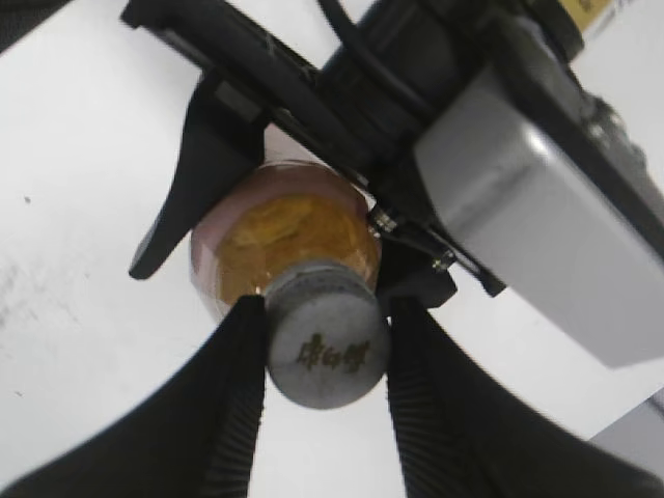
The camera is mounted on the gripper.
please estimate depth for the cap seen at [327, 348]
A. 115 mm B. 252 mm C. 52 mm
-> A
